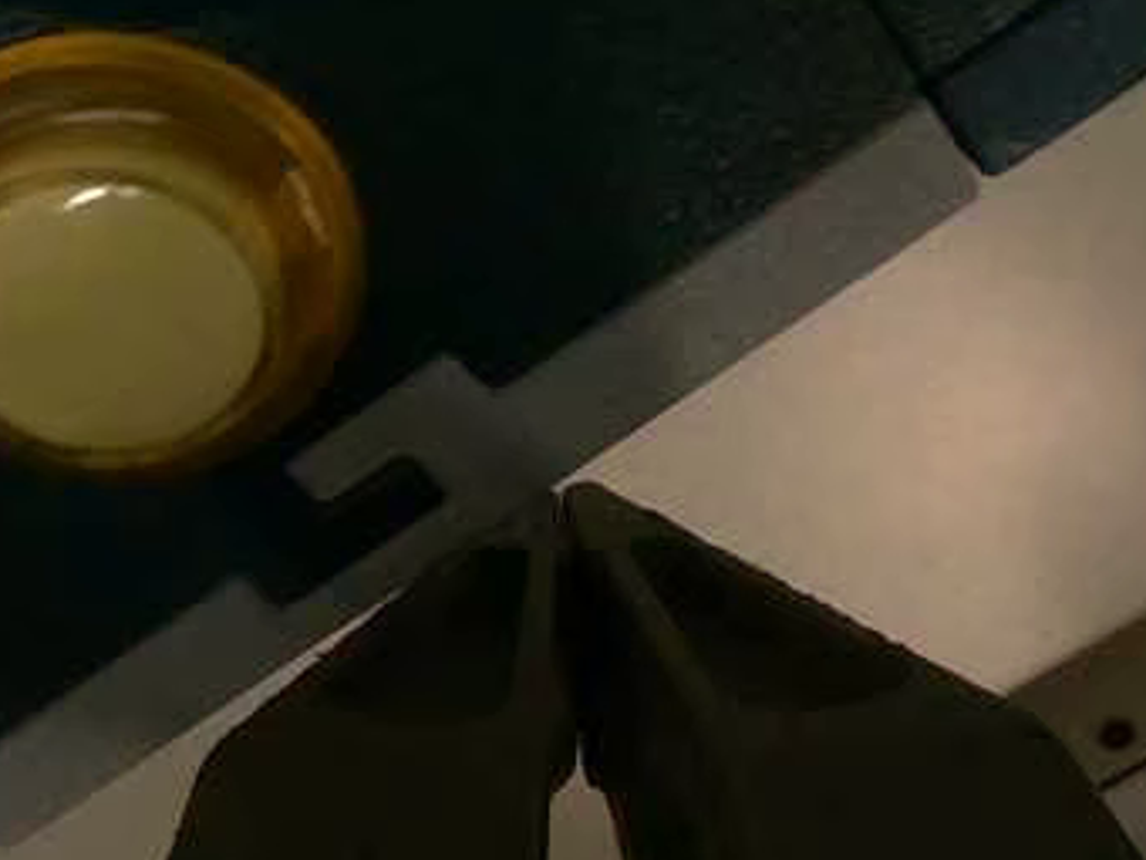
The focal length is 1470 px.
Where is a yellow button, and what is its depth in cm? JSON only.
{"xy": [106, 193], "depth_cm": 8.7}
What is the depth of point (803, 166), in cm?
9.9
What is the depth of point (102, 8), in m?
0.087
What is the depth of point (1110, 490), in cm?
24.3
